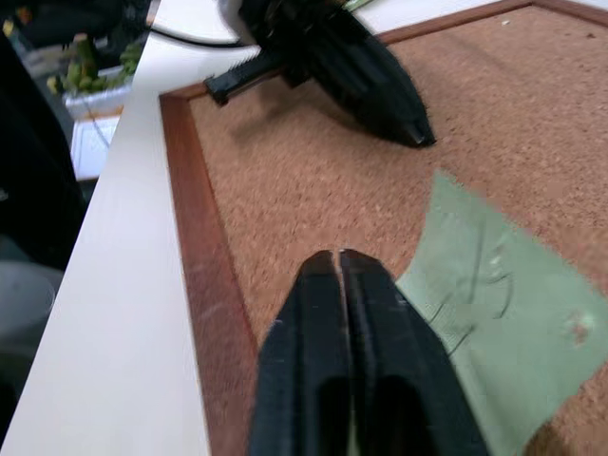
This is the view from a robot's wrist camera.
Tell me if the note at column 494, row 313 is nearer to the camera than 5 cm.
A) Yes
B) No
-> B
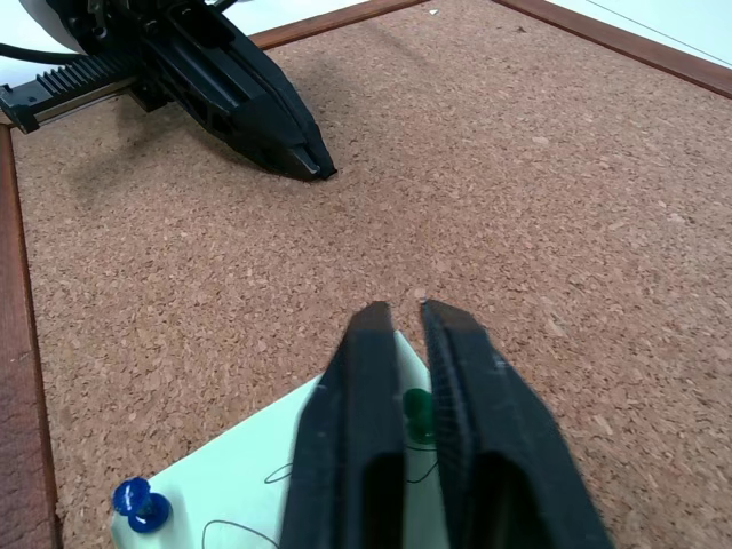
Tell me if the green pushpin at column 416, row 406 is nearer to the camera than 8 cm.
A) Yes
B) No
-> B
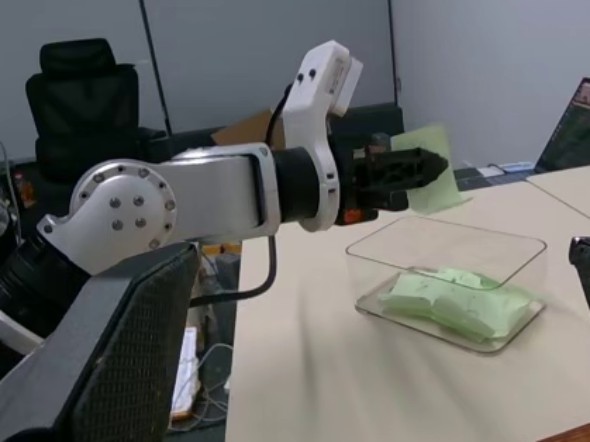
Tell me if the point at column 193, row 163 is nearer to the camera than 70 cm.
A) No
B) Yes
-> B
